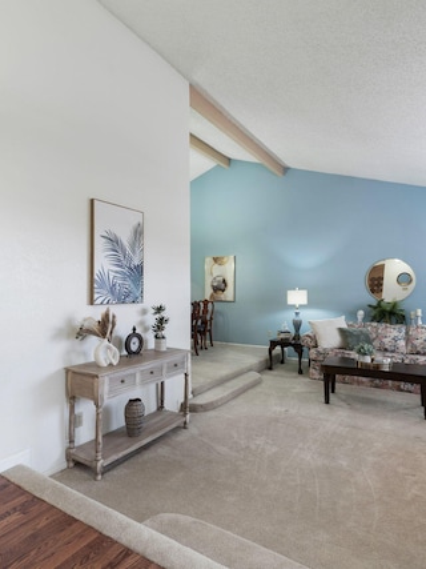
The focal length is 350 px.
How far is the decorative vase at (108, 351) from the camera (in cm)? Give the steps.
Opposite edges: (105, 339), (105, 367)
Physical size ≈ 21.4 cm
Size in the image = 367 − 339 = 28 px
Depth = focal length × physical size / size in the image = 350 × 21.4 / 28 = 267.5 cm
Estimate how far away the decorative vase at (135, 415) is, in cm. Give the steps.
Opposite edges: (135, 398), (135, 437)
Physical size ≈ 32.5 cm
Size in the image = 437 − 398 = 39 px
Depth = focal length × physical size / size in the image = 350 × 32.5 / 39 = 291.7 cm
